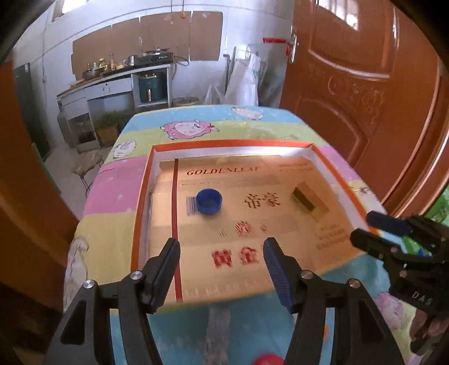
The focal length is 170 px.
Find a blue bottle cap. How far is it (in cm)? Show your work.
Pixel: (209, 201)
Opposite edges: (194, 199), (221, 204)
Size in the image = sqrt((221 - 194)**2 + (204 - 199)**2) = 27 px
Real size ~ 3.2 cm
Depth = focal length * real size / size in the image = 170 * 3.2 / 27 = 20.1 cm
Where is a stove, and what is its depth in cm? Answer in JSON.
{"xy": [155, 59], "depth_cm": 100.2}
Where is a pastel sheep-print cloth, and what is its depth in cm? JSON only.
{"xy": [185, 129], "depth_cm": 37.0}
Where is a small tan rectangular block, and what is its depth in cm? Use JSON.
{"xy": [310, 201], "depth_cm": 20.9}
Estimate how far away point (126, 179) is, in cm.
24.2
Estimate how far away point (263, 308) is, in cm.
13.7
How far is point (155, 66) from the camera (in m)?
1.036
